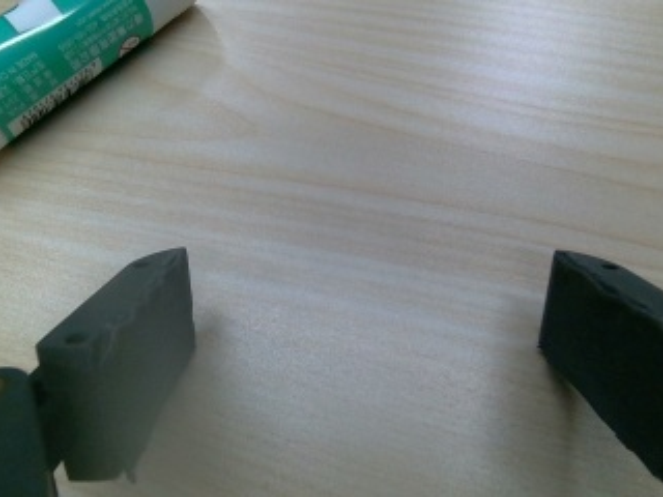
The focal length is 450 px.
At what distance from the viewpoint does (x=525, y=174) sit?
0.127 metres

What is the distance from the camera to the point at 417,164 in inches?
5.07

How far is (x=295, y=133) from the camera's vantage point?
134 mm

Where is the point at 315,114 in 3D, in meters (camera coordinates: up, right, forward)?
(0.041, -0.005, 0.137)

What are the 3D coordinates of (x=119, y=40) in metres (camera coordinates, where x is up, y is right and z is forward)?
(0.063, -0.064, 0.135)

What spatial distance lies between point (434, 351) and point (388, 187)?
46 mm

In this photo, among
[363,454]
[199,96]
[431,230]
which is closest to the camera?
[363,454]

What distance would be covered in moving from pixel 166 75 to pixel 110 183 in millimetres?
44

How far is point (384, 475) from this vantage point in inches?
3.60

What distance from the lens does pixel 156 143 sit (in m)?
0.131

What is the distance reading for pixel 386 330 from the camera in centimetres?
10.6

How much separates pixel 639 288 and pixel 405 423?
2.03 inches

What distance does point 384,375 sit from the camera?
0.101 metres

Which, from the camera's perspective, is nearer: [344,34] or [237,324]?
[237,324]

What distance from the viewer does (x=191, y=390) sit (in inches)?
3.88

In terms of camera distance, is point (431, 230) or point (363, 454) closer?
point (363, 454)

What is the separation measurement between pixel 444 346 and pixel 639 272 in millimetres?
55

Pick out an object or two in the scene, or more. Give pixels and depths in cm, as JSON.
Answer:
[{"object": "glue stick", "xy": [23, 71], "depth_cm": 11.9}]
